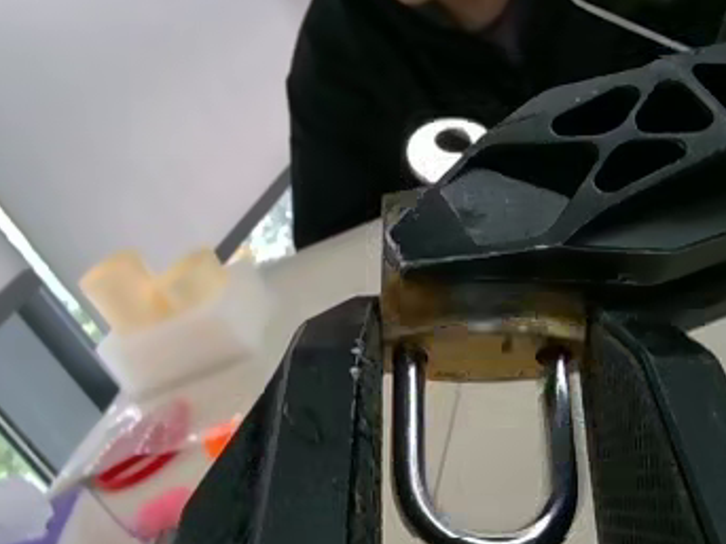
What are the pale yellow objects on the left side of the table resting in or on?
They are resting in or on a white, box-like object.
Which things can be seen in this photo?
The photo shows black gripper parts, a metal padlock, a person in dark clothing, a light-coloured table, and several blurred objects, including pale yellow, red, pink and orange ones.
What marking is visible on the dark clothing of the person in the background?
There is a white, rounded shape with a black oval inside it.
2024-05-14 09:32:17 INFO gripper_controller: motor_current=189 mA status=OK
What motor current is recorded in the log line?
189 mA
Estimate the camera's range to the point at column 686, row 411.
71mm.
